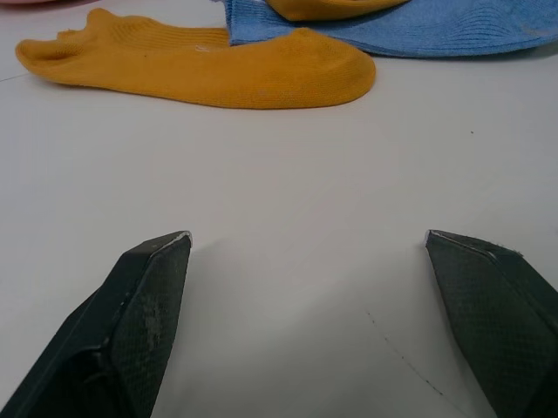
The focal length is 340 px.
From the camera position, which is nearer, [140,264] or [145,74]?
[140,264]

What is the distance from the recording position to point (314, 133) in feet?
0.483

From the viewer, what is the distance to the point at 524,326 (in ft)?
0.198

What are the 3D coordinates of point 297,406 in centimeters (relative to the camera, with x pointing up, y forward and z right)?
(-4.5, 7.9, 0.5)

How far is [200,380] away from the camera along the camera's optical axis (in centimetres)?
8.3

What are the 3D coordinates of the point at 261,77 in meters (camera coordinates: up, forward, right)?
(0.064, 0.167, -0.008)

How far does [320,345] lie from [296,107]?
11.3 cm

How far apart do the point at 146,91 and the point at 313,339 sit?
15.4 centimetres

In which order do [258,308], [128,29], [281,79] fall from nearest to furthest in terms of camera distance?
[258,308]
[281,79]
[128,29]

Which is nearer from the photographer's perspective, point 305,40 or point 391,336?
point 391,336

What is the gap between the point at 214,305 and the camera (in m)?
0.096

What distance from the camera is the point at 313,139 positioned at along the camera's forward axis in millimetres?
144

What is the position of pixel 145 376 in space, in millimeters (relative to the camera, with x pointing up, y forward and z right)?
(-32, 67, -26)

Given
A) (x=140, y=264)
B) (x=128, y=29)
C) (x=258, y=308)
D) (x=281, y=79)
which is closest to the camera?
(x=140, y=264)

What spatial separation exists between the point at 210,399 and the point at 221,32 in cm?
20.6

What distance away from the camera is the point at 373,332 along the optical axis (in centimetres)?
8.9

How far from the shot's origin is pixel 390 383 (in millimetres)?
81

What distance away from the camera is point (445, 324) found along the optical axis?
0.088 m

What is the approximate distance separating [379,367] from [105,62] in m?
0.201

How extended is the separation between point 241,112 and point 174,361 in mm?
113

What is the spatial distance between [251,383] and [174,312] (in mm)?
25

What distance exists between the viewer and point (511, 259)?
2.71 inches

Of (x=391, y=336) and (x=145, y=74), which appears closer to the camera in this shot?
(x=391, y=336)
